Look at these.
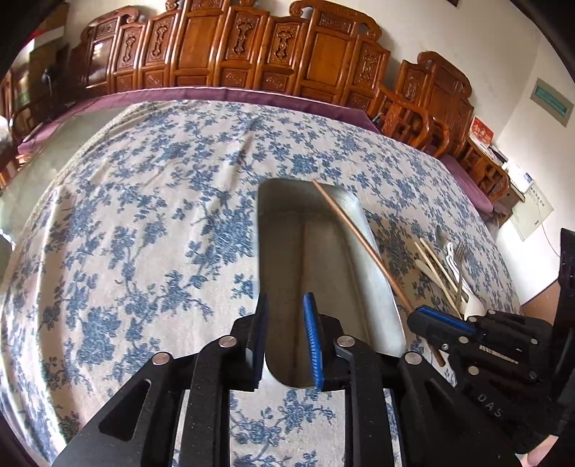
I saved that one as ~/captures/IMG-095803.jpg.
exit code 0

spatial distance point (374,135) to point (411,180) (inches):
8.2
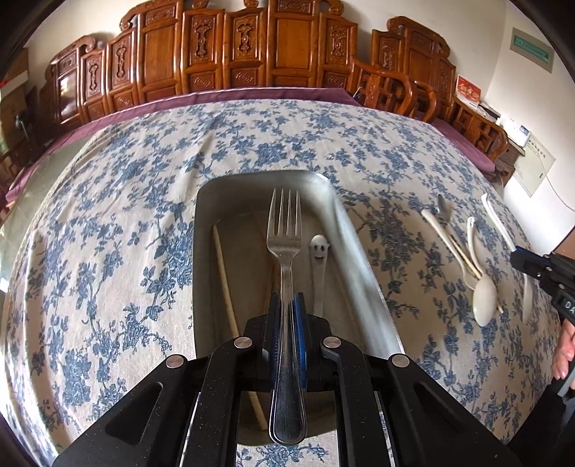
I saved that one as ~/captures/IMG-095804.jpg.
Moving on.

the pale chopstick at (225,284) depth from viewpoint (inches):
7.2
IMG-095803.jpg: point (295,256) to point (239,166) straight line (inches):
6.9
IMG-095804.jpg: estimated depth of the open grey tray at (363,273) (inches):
6.1
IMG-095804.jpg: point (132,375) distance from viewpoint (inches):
5.0
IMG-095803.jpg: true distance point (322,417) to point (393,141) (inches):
28.5
